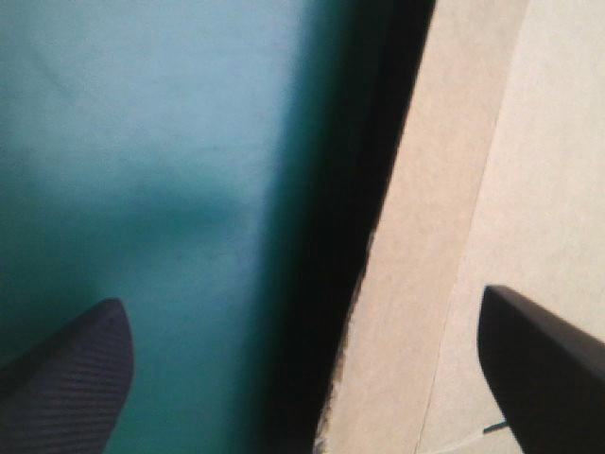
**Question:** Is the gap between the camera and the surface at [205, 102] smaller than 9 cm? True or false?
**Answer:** false

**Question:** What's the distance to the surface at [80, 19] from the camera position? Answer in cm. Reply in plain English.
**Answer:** The depth of the surface at [80, 19] is 12 cm.

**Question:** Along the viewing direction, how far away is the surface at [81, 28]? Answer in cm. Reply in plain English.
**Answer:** From the viewpoint of this photo, the surface at [81, 28] is 12 cm away.

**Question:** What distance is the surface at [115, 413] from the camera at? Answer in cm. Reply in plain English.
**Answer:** The surface at [115, 413] lies at roughly 11 cm from the camera.

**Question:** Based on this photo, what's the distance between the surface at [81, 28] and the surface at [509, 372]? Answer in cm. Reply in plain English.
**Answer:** Measured in 3D, the distance from the surface at [81, 28] to the surface at [509, 372] is 13 cm.

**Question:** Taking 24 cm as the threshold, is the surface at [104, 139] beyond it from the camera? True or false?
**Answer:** false

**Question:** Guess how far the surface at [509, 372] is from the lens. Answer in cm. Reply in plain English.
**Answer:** Relative to the camera, the surface at [509, 372] sits at a depth of 10 cm.

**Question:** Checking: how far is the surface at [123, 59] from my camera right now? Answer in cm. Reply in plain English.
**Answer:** The estimated depth of the surface at [123, 59] from the camera is 12 cm.

